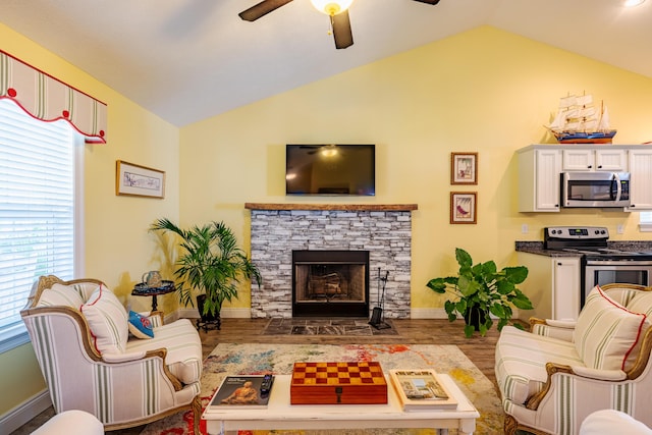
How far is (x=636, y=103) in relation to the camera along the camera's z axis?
422 cm

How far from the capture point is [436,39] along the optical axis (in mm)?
4242

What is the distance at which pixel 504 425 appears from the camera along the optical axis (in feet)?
6.34

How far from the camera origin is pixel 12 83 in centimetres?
200

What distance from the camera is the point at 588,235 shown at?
4191mm

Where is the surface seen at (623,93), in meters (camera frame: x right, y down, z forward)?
(3.73, -1.55, 4.23)

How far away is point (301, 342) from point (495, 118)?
360 cm

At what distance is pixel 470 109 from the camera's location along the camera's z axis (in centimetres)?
431

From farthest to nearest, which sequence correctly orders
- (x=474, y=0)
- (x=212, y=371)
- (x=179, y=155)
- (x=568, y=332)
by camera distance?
(x=179, y=155) > (x=474, y=0) > (x=212, y=371) > (x=568, y=332)

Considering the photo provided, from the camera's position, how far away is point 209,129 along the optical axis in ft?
14.3

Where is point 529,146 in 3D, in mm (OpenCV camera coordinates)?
(2410, -846, 4012)

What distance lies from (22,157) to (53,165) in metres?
0.25

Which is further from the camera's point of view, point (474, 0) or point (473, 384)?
point (474, 0)

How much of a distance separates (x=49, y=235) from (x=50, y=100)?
95 centimetres

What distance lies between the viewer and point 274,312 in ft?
14.2

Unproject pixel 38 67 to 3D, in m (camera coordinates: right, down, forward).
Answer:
(-1.93, -1.00, 2.27)

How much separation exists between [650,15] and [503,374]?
3812mm

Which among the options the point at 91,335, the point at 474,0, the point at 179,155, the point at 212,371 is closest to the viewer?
the point at 91,335

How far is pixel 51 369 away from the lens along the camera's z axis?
1.83 meters

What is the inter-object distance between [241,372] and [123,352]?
3.46ft

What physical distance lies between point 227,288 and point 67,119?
229 cm

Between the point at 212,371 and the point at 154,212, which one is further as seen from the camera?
the point at 154,212

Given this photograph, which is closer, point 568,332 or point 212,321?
point 568,332
